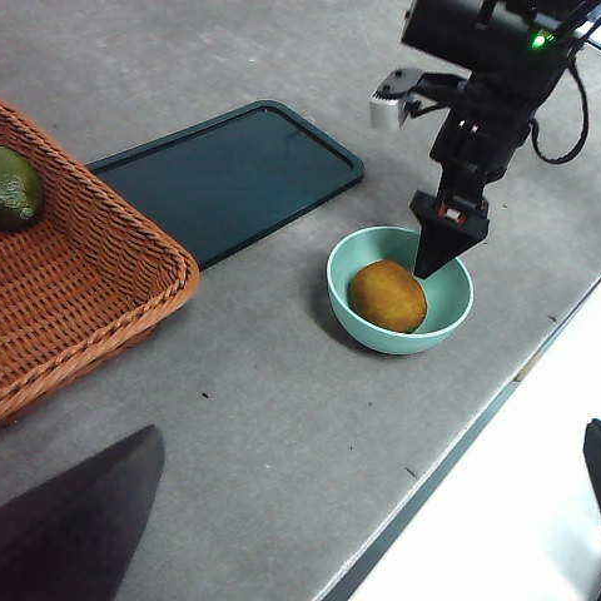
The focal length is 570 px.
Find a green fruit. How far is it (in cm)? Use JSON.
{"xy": [3, 184], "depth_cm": 42.7}
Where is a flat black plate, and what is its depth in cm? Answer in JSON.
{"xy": [223, 175], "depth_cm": 56.7}
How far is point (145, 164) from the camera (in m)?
0.556
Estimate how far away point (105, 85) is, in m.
0.631
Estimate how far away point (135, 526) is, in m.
0.110
